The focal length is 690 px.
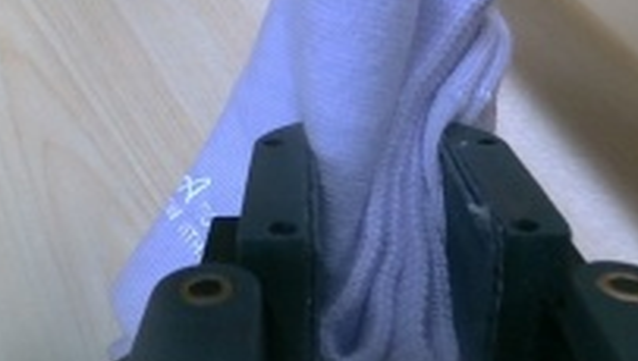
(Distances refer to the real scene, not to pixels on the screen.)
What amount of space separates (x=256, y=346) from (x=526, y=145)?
108 millimetres

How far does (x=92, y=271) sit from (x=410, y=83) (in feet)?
0.365

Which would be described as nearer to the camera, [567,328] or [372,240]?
[567,328]

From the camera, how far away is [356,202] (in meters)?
0.093

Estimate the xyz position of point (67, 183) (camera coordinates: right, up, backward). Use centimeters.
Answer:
(-6.9, -0.1, -18.6)

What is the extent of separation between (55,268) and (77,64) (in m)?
0.061

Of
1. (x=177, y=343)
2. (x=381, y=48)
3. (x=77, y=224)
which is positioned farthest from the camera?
(x=77, y=224)

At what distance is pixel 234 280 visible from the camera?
69 mm

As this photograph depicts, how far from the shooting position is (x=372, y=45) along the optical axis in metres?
0.088

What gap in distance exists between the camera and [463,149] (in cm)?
9.2

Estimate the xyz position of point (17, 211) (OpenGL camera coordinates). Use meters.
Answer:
(-0.083, -0.009, -0.189)

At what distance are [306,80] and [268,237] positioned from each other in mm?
27

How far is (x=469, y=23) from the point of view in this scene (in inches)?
3.85

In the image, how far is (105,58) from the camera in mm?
197

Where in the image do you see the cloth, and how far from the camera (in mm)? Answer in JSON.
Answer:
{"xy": [378, 80], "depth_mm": 89}

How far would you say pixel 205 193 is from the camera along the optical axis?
11.3 cm

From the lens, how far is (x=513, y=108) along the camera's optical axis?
0.512 feet
